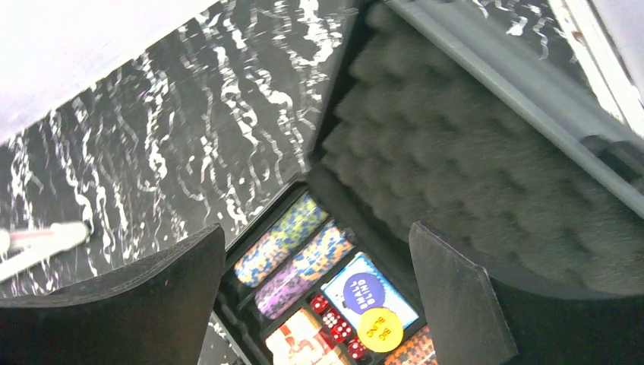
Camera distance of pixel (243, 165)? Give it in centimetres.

45.2 cm

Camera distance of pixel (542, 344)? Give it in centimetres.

6.1 cm

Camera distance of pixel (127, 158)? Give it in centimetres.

51.9 cm

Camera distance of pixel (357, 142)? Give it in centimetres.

29.8 cm

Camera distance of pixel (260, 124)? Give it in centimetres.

44.5 cm

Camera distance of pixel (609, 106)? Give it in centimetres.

32.5 cm

